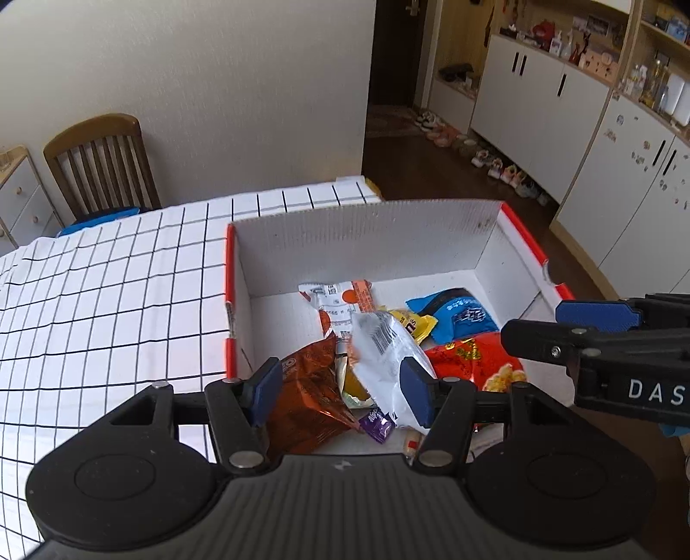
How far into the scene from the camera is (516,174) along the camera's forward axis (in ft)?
5.98

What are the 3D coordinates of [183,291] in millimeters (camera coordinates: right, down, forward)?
(-181, 6, 340)

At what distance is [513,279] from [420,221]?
4.54 inches

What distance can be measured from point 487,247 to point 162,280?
0.39m

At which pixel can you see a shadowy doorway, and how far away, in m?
[397,51], 2.181 m

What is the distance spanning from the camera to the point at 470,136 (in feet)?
6.96

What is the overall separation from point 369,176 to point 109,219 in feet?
4.70

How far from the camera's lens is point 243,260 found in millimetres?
291

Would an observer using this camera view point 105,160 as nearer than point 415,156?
Yes

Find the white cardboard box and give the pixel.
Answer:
[367, 232]

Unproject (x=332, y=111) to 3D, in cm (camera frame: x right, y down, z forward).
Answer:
(-3.2, -62.4, 102.7)

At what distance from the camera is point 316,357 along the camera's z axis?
242 mm

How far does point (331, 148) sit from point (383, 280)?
0.95 meters

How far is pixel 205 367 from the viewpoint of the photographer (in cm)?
28.5

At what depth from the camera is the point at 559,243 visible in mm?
1567

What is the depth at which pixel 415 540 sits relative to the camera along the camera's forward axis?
0.126 ft

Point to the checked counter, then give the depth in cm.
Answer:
(108,280), 34.2 cm

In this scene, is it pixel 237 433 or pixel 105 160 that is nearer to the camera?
pixel 237 433

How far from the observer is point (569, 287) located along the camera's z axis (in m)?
1.36

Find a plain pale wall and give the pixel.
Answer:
[215, 86]

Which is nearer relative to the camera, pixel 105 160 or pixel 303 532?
pixel 303 532
